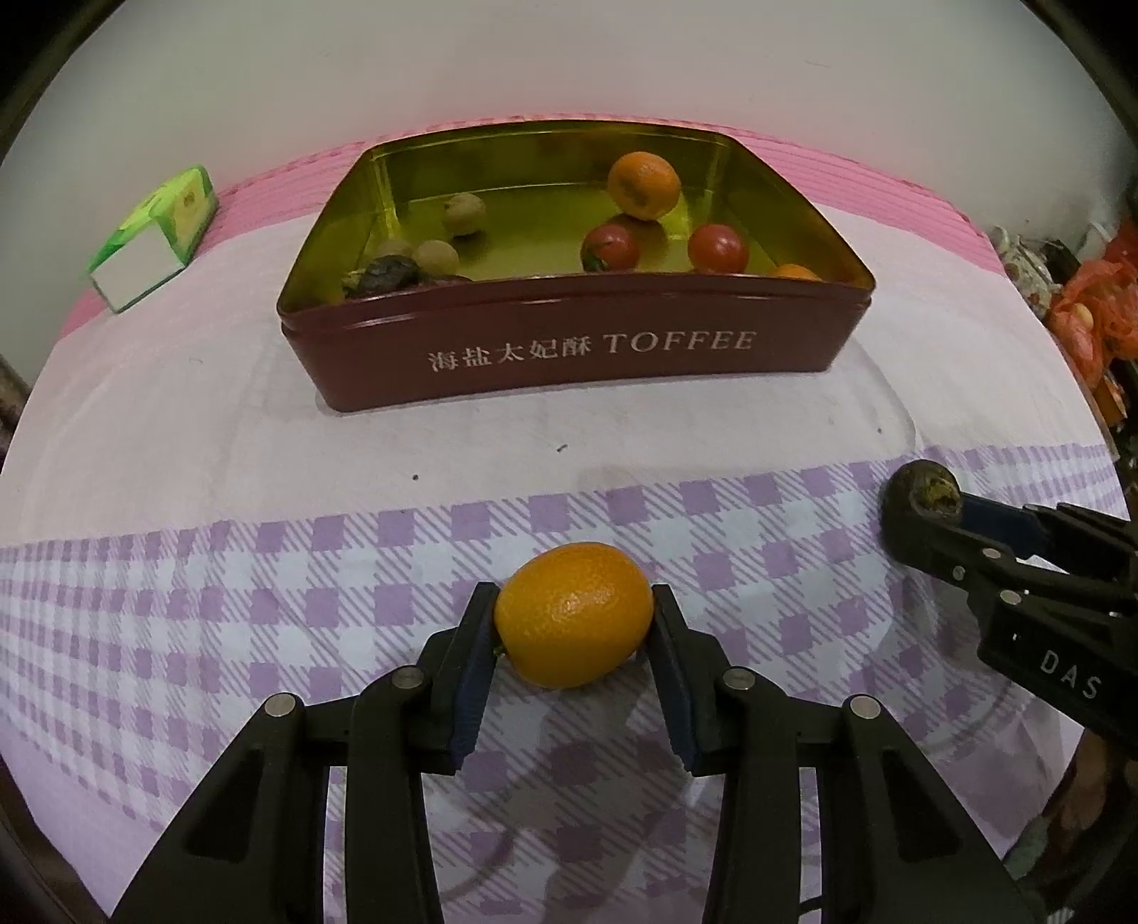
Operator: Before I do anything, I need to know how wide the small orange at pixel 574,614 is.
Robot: 39mm
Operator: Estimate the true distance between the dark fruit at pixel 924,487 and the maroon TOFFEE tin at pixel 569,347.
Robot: 145mm
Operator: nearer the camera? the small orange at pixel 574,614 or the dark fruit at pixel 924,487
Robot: the small orange
